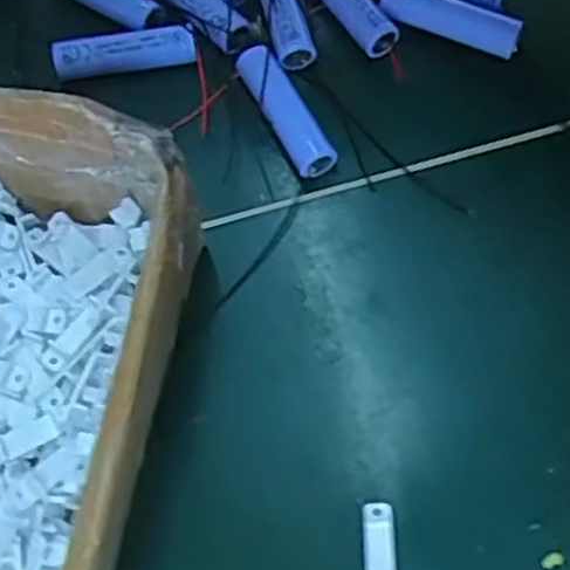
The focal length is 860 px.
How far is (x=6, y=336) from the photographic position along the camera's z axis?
0.335 metres

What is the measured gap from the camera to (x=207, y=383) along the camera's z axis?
0.352 metres

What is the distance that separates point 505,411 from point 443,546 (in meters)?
0.056

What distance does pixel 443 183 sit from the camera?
373 millimetres

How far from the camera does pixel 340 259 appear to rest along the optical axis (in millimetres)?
364

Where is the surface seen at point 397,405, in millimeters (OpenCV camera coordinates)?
(44, 47, 343)

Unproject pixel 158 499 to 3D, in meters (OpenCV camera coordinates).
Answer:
(-0.048, 0.081, 0.341)

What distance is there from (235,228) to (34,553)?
14.8 cm

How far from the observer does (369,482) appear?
333mm

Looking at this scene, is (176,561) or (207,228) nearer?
(176,561)

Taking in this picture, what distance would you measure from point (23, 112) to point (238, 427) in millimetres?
143

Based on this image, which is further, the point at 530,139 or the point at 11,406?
the point at 530,139

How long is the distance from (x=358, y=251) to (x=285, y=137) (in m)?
0.060

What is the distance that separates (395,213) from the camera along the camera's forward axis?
1.208 ft

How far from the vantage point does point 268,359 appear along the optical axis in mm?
354

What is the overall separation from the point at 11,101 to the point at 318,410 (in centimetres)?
16.4

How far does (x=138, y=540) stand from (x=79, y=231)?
0.120 metres

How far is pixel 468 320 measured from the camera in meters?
0.352

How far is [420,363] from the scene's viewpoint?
1.143 feet

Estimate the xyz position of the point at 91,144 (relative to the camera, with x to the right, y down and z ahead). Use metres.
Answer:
(-0.069, -0.050, 0.310)

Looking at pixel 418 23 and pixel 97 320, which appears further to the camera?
pixel 418 23
